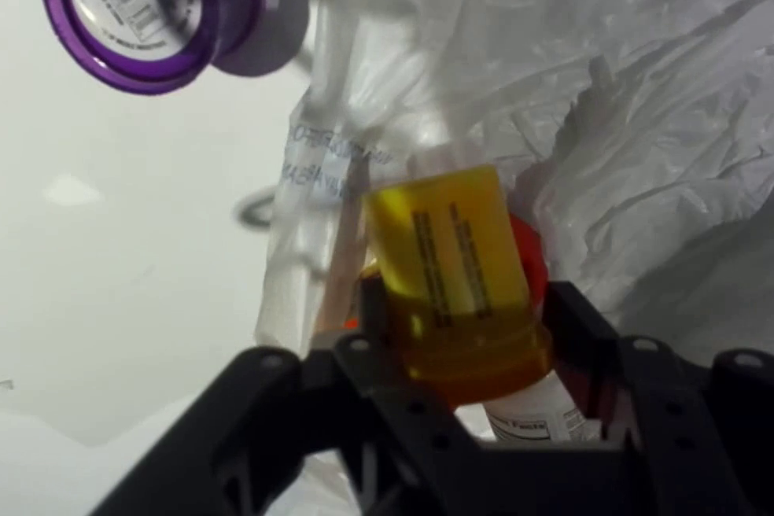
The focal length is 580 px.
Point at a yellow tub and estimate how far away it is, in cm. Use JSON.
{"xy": [458, 264], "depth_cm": 15.0}
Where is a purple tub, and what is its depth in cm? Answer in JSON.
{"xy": [131, 4], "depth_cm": 14.9}
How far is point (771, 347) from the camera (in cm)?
23.9
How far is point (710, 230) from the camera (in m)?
0.23
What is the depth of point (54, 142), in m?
0.23
